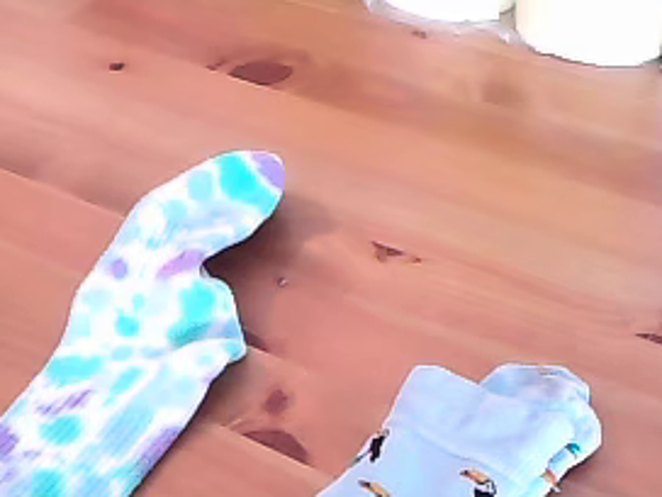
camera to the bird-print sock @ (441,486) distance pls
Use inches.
About 16.0in from the camera.

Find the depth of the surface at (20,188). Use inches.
24.2in.

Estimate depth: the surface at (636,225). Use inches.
22.0in.

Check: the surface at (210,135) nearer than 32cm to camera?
no

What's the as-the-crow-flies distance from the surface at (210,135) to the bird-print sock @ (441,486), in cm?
My estimate is 30.3cm.

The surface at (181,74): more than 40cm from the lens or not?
yes

